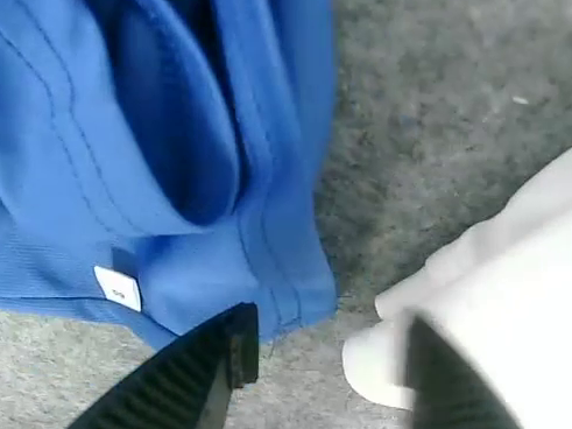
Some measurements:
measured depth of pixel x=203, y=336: 12cm
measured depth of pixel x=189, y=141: 13cm
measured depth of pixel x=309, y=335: 18cm
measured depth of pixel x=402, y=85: 12cm
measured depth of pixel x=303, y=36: 11cm
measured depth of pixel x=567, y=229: 11cm
